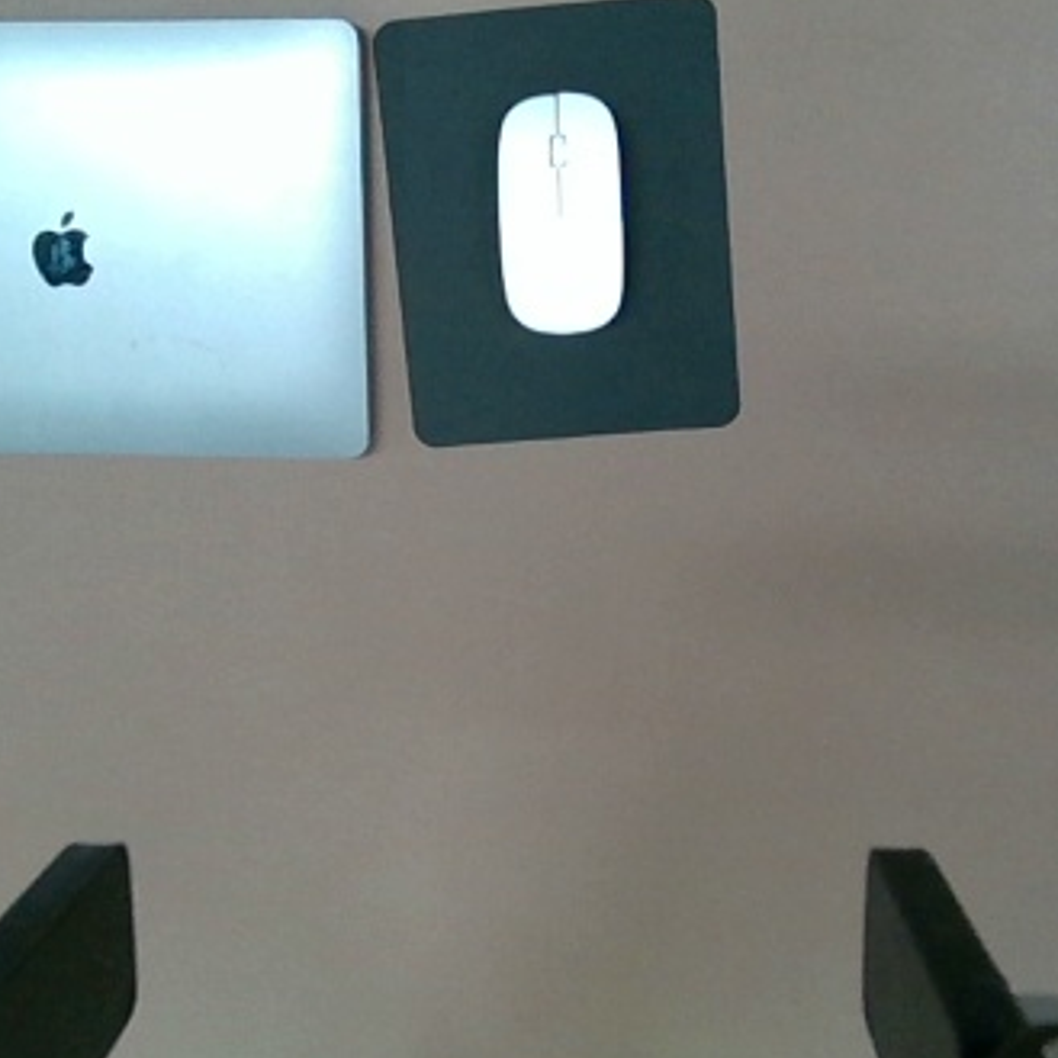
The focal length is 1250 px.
how long is the mouse located at (561, 162)
A: 4 inches
B: 2 inches
C: 7 inches
D: 3 inches
Answer: A: 4 inches
Tell me how wide the mouse located at (561, 162) is. Answer in inches. No need to be exact.
Answer: 2 inches
Measure how far the mouse located at (561, 162) and the silver laptop located at (62, 236) are from each other.
A: 5 inches
B: 10 inches
C: 18 inches
Answer: B: 10 inches
